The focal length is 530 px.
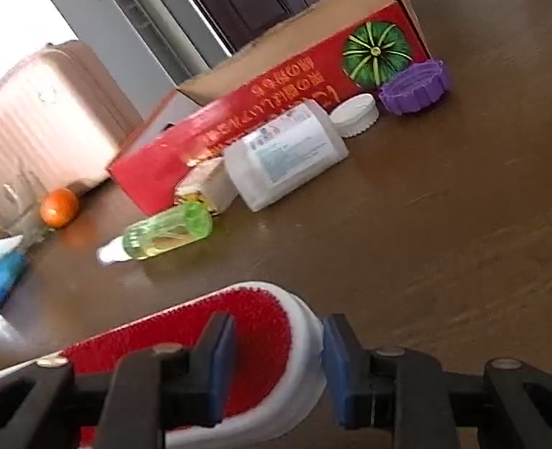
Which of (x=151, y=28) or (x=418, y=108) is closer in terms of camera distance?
(x=418, y=108)

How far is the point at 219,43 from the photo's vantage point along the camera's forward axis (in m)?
4.820

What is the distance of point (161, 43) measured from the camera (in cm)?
397.4

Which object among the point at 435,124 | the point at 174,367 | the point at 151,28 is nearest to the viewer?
the point at 174,367

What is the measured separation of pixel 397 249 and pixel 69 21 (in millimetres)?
3070

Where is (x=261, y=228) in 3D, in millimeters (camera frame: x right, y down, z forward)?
(-10, 3, 376)

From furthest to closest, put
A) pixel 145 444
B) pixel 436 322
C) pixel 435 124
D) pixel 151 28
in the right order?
pixel 151 28 > pixel 435 124 > pixel 436 322 > pixel 145 444

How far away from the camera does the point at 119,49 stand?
10.529 feet

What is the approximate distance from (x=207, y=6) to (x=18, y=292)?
15.114 ft

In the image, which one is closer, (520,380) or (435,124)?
(520,380)

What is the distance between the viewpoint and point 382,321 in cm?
23.2

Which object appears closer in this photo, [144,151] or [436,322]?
[436,322]

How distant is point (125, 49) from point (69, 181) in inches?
108.28

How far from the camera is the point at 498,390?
80 mm

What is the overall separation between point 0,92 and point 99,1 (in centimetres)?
287.5

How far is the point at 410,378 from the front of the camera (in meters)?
0.087

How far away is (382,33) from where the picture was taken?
39.6cm

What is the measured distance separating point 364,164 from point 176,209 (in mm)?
154

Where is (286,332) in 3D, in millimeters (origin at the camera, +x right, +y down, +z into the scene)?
(3, 29, 140)

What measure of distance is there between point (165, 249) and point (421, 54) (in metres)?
0.264

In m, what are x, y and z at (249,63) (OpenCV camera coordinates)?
(-0.035, -0.206, 0.661)

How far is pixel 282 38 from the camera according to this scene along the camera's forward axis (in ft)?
2.083

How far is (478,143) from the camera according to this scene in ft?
0.969
